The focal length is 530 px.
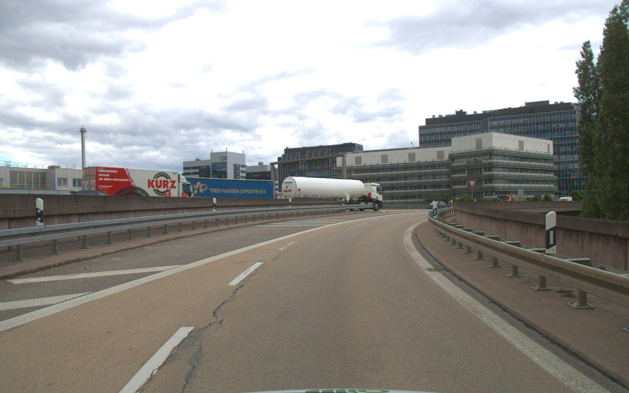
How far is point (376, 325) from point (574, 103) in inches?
1702

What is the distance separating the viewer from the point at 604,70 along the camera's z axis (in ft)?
109

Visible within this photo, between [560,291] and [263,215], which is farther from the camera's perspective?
[263,215]

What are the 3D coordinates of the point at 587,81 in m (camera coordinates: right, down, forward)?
(21.17, -8.44, 41.84)

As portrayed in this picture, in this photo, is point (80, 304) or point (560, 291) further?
point (560, 291)

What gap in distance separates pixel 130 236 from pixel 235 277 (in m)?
7.55

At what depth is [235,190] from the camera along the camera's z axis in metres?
65.1

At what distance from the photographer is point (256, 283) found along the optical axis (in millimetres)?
9298

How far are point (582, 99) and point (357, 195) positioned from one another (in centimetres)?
2556

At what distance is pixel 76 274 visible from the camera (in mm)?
9802

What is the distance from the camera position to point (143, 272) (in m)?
10.2

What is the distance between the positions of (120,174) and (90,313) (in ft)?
128

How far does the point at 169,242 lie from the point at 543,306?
476 inches

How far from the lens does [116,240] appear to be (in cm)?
1596

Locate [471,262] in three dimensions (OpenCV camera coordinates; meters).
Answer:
(3.38, 1.47, 11.76)

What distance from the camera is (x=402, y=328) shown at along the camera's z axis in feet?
20.4

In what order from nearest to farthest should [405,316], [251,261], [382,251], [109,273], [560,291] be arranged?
1. [405,316]
2. [560,291]
3. [109,273]
4. [251,261]
5. [382,251]

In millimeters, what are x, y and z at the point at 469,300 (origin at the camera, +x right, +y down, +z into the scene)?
(2289, 1561, 8057)

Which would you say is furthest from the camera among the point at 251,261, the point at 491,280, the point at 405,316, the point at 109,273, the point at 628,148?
the point at 628,148

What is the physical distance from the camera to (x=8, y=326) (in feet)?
19.7

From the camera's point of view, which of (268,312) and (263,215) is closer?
(268,312)

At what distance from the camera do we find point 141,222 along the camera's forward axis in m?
16.1

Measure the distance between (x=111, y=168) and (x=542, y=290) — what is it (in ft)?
132
